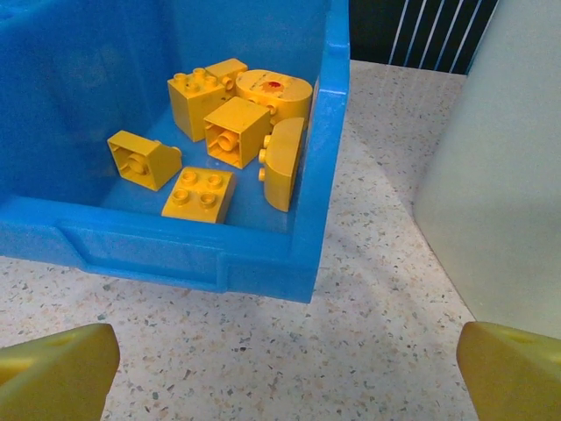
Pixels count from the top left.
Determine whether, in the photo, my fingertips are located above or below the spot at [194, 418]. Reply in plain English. The fingertips appear above the spot at [194, 418] in the photo.
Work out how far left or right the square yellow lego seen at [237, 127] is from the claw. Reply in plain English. That's 32 mm to the left.
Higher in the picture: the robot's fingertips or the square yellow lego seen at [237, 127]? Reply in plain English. The square yellow lego seen at [237, 127] is higher in the picture.
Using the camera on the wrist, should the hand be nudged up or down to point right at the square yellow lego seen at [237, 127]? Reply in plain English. I'd say up.
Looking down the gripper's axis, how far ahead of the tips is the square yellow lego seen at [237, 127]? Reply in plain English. Estimated 164 mm.
